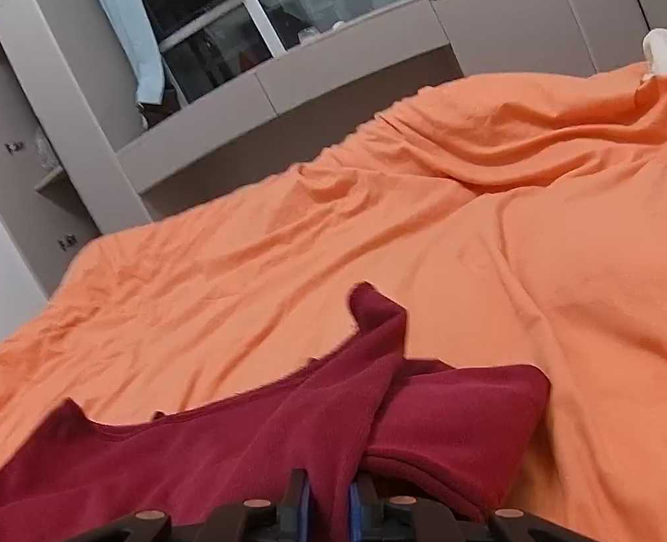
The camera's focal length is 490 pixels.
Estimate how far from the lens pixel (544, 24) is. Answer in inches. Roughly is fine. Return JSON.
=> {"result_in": 58}
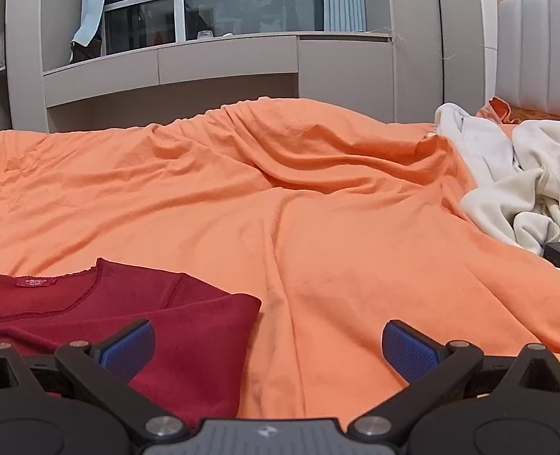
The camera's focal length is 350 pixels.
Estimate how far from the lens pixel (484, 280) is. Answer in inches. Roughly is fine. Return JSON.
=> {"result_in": 11}
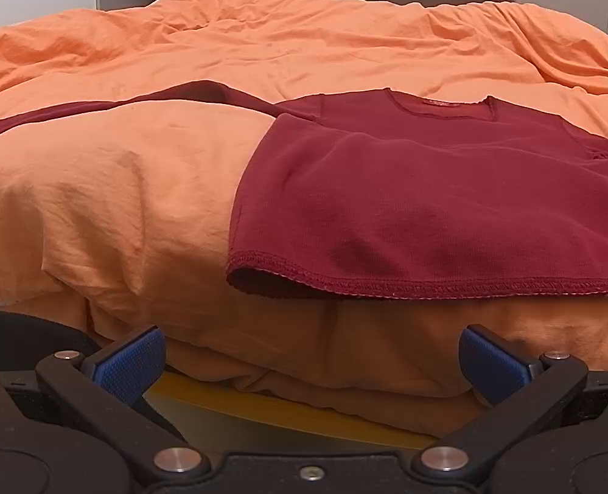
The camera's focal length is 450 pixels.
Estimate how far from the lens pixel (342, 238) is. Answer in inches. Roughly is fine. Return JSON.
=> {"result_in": 10}
